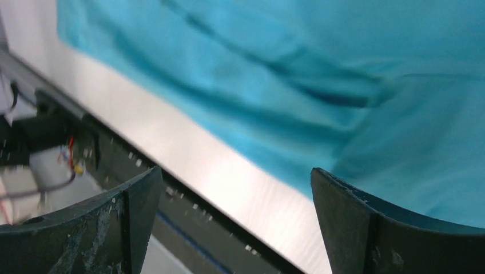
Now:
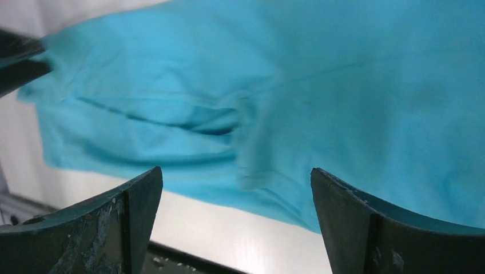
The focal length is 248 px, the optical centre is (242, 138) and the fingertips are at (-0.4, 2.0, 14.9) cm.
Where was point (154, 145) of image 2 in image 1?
[218, 75]
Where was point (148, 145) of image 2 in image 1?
[208, 71]
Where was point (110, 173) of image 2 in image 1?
[144, 85]
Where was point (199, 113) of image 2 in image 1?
[303, 59]
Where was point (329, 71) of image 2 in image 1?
out of view
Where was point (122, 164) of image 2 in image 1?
[165, 83]
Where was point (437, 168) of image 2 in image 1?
out of view
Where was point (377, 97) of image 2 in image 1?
out of view
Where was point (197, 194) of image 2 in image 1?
[252, 155]
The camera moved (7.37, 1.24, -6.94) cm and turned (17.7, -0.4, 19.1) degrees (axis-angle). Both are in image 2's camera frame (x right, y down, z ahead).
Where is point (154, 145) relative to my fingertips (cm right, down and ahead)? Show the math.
Match in image 1: (218, 75)
Lens distortion: small
Without the rotation = (218, 75) rotated by (-17.7, 0.4, -19.1) degrees = (214, 162)
Disparity in x = 214 − 154 = 60 px
Pixels from centre = 214 − 242 = -28 px
Depth = (focal length × move right − pixels from centre × move ahead) / disparity = (248 × 7.37 − (-28) × (-6.94)) / 60 = (1827.76 − 194.32) / 60 = 1633.44 / 60 = 27.2 cm
Right of the camera = (x − centre x) × depth / focal length = (154 − 242) × 27.2 / 248 = -9.7 cm
Down from the camera = (y − centre y) × depth / focal length = (145 − 138) × 27.2 / 248 = 0.8 cm
From the fingertips = (right, down, depth) − fingertips = (-9.7, 0.8, 27.2) − (-0.4, 2.0, 14.9) = (-9.3, -1.2, 12.3) cm
Between the fingers? no
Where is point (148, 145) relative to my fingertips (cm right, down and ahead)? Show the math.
Match in image 1: (208, 71)
Lens distortion: small
Without the rotation = (208, 71) rotated by (-17.7, 0.4, -19.1) degrees = (204, 162)
Disparity in x = 204 − 148 = 56 px
Pixels from centre = 204 − 242 = -38 px
Depth = (focal length × move right − pixels from centre × move ahead) / disparity = (248 × 7.37 − (-38) × (-6.94)) / 56 = (1827.76 − 263.72) / 56 = 1564.04 / 56 = 27.9 cm
Right of the camera = (x − centre x) × depth / focal length = (148 − 242) × 27.9 / 248 = -10.6 cm
Down from the camera = (y − centre y) × depth / focal length = (145 − 138) × 27.9 / 248 = 0.8 cm
From the fingertips = (right, down, depth) − fingertips = (-10.6, 0.8, 27.9) − (-0.4, 2.0, 14.9) = (-10.2, -1.2, 13.0) cm
Between the fingers? no
